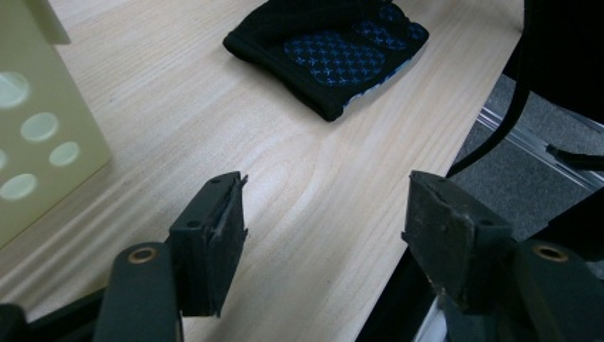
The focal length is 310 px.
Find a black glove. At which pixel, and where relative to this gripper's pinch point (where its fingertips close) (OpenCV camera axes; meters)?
(329, 46), offset (0.005, -0.074, 0.052)

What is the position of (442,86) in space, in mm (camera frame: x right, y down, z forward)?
(85, -52, 187)

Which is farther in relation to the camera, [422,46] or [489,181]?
[489,181]

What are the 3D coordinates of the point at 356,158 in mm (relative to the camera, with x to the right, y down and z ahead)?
(26, -6, 150)

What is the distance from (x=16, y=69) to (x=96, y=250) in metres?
0.06

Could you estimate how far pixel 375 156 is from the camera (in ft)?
0.50

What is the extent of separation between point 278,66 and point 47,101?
0.309 ft

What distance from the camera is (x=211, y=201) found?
79 millimetres

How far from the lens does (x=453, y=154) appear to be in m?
0.16

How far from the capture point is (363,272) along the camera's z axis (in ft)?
0.41

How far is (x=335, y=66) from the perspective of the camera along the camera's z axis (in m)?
0.16

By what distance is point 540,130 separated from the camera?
1089 mm

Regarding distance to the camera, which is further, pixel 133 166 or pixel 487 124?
pixel 487 124

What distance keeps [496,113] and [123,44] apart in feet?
4.21

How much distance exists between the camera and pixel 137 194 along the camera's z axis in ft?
0.40

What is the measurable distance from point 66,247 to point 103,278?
0.058 ft

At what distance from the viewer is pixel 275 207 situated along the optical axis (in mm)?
130
